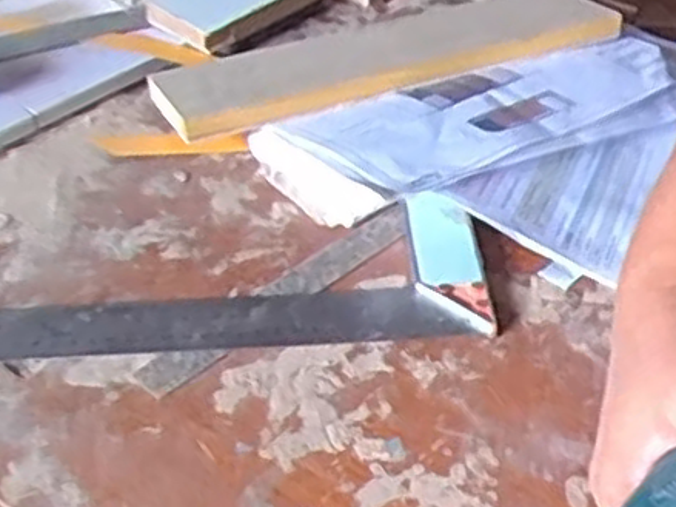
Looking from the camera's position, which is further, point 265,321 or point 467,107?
point 467,107

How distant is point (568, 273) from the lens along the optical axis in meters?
0.556

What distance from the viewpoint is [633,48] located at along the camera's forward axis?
716mm

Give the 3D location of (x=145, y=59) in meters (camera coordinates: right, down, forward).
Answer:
(-0.140, -0.141, 0.711)

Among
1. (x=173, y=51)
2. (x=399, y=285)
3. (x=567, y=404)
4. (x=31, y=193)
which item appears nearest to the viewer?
(x=567, y=404)

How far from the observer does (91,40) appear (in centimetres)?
72.5

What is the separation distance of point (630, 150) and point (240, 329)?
0.291 metres

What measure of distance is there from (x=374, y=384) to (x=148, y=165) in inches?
9.24

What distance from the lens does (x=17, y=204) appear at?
0.607m

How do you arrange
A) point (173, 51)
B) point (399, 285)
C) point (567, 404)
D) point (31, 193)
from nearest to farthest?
point (567, 404)
point (399, 285)
point (31, 193)
point (173, 51)

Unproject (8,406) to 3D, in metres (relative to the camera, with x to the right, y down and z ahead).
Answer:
(-0.162, 0.075, 0.484)

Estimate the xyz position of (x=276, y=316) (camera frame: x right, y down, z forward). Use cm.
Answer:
(-3.3, 3.4, 52.5)

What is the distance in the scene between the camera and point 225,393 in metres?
0.491

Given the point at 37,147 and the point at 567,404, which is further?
the point at 37,147

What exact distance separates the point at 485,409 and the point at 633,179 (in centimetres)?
22.4

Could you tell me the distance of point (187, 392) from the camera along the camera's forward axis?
492 mm

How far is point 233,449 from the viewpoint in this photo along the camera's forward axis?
465 millimetres

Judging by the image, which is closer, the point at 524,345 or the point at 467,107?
the point at 524,345

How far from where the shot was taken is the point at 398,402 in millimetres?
488

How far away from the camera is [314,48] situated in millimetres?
695

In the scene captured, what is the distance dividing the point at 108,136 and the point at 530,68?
0.294 metres

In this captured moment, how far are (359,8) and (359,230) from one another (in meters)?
0.286

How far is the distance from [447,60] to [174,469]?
13.91 inches
